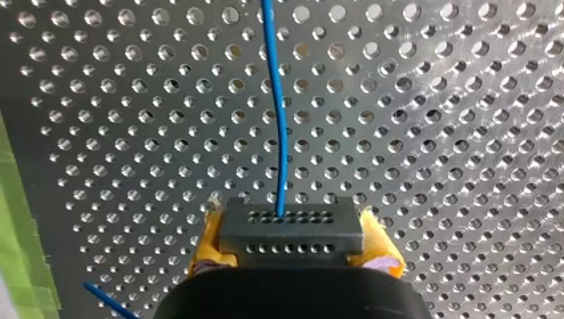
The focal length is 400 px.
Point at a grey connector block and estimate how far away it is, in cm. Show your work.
Position in the image: (307, 238)
Edges: (219, 233), (360, 231)
Span in pixels = √((360 − 219)² + (233 − 231)²) = 141 px
Physical span ≈ 4.1 cm
Distance = focal length × physical span / span in pixels = 400 × 4.1 / 141 = 11.6 cm
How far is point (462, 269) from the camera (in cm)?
30.6
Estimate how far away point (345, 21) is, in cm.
22.4
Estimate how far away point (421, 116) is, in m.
0.25
